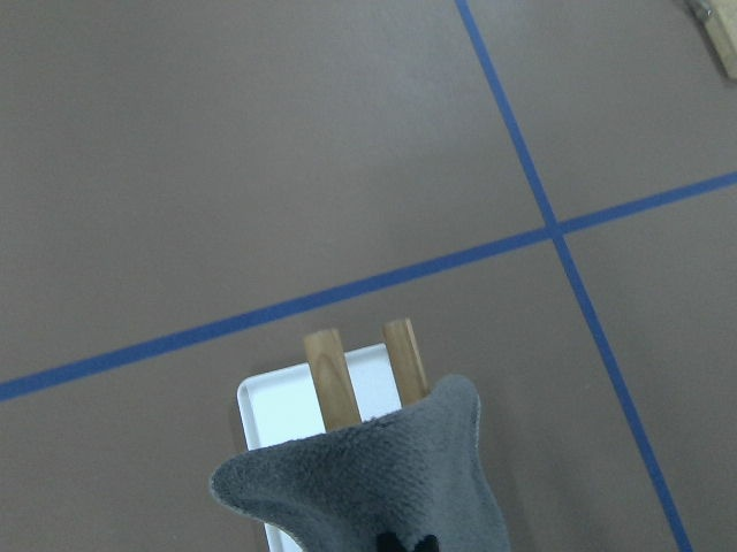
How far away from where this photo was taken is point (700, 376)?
423mm

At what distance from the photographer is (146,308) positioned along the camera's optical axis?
34.5cm

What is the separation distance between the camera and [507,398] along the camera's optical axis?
38.2 centimetres

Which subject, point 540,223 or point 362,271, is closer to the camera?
point 362,271

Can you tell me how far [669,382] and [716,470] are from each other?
0.072 metres

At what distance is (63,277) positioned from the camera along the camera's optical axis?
34.0 centimetres

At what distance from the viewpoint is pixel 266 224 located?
1.245 ft

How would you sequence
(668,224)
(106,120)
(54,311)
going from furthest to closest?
(668,224)
(106,120)
(54,311)

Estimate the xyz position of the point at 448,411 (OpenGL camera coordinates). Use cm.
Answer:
(2.5, -4.2, -17.1)

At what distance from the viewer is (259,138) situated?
39.7cm

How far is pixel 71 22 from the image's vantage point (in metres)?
0.389

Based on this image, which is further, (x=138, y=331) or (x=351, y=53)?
(x=351, y=53)

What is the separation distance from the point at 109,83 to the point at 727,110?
21.48 inches

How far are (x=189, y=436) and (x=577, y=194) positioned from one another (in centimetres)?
35.0

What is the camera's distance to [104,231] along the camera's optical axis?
1.159 feet

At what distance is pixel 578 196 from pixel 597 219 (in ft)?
0.080

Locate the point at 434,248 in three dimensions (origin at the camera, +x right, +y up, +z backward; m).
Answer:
(0.049, 0.023, -0.403)

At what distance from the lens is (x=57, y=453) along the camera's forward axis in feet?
1.021

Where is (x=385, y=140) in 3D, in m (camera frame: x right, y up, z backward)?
(0.013, 0.109, -0.420)

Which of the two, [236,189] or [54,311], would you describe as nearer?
[54,311]

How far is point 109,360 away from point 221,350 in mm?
67

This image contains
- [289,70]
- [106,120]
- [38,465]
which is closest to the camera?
[38,465]

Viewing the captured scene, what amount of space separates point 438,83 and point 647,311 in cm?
25.2
